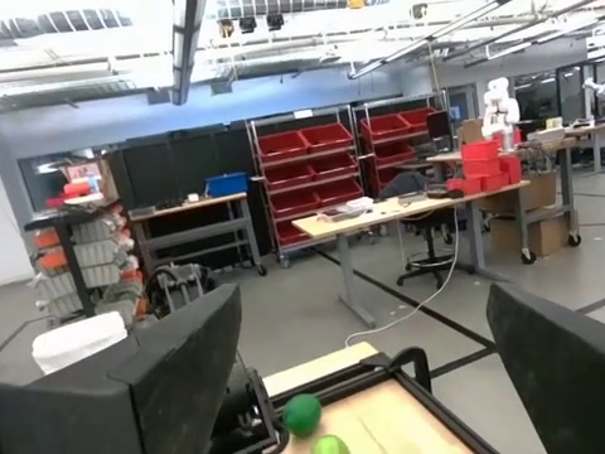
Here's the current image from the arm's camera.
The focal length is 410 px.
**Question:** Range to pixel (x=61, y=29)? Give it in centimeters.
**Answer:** about 349.0 cm

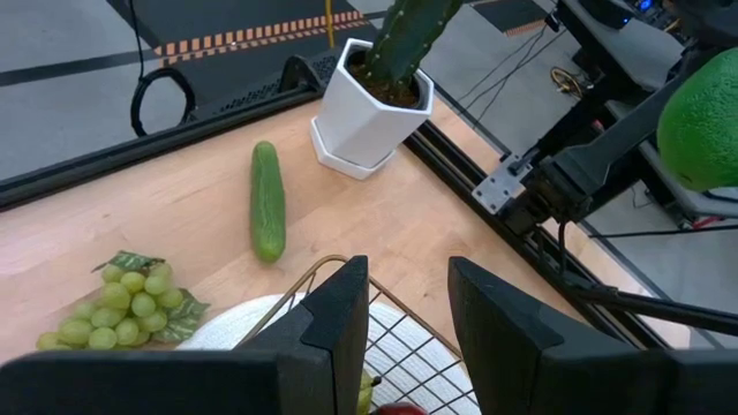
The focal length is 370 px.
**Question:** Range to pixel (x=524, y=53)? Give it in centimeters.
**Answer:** about 336.1 cm

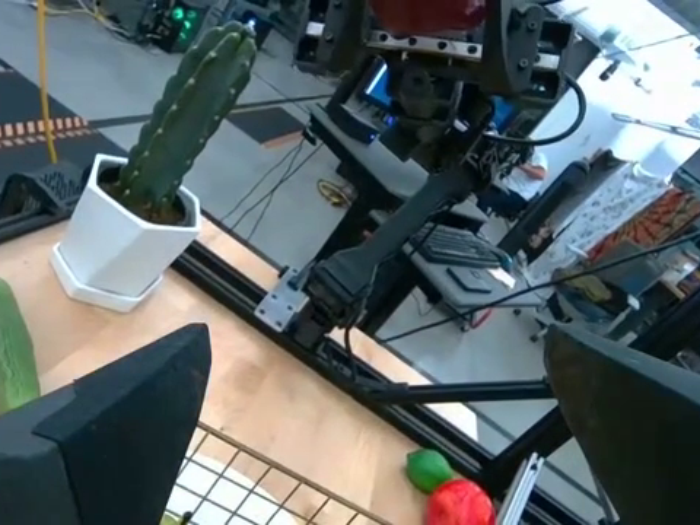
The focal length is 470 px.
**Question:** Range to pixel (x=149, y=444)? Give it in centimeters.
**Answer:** about 7.9 cm

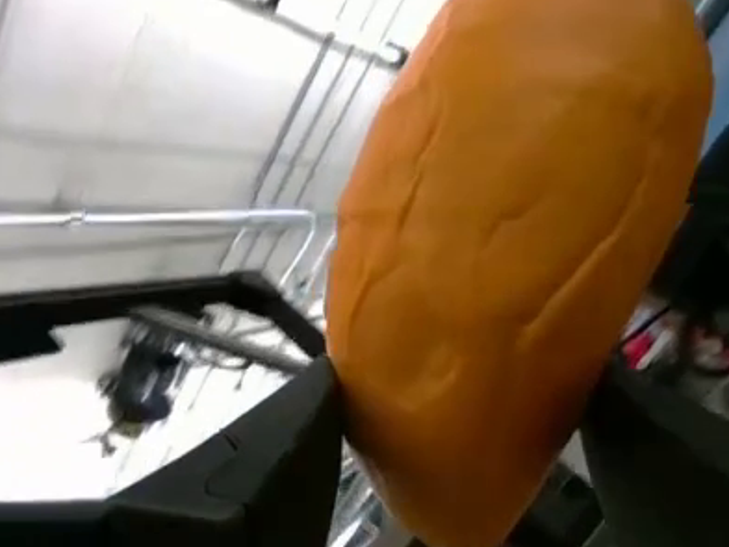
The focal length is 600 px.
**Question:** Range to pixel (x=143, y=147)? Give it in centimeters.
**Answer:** about 230.8 cm

